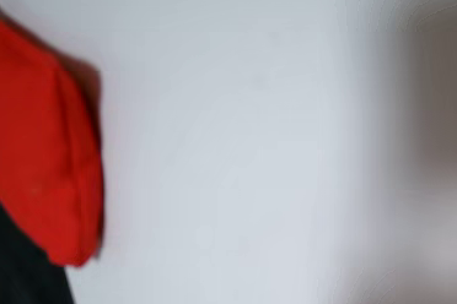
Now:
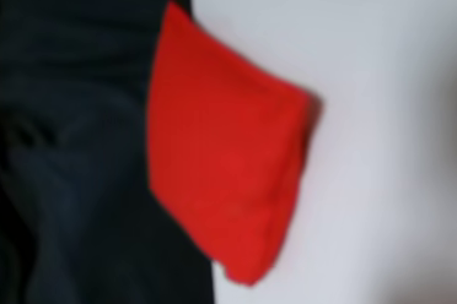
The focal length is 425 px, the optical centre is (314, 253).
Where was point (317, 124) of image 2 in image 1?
[101, 93]
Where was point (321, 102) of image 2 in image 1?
[96, 69]
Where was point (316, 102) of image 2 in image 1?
[92, 70]
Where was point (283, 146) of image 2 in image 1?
[59, 117]
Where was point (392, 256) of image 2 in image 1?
[190, 227]
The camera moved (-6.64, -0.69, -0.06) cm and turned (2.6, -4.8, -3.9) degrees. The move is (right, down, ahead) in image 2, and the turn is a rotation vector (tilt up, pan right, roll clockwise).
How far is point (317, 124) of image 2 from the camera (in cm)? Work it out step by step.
In image 1: (101, 93)
Lens distortion: small
Corrected for the turn = (101, 93) rotated by (-2.6, 4.8, 3.9) degrees = (157, 108)
Disparity in x = 157 - 317 = -160 px
Pixels from centre = 157 - 314 = -157 px
Depth = (focal length · move right - pixels from centre · move ahead) / disparity = (425 · (-6.64) - (-157) · (-0.06)) / (-160) = (-2822 - 9.42) / (-160) = -2831.42 / (-160) = 17.7 cm
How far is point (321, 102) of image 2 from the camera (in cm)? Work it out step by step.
In image 1: (96, 69)
Lens distortion: small
Corrected for the turn = (96, 69) rotated by (-2.6, 4.8, 3.9) degrees = (154, 85)
Disparity in x = 154 - 321 = -167 px
Pixels from centre = 154 - 314 = -160 px
Depth = (focal length · move right - pixels from centre · move ahead) / disparity = (425 · (-6.64) - (-160) · (-0.06)) / (-167) = (-2822 - 9.6) / (-167) = -2831.6 / (-167) = 17.0 cm
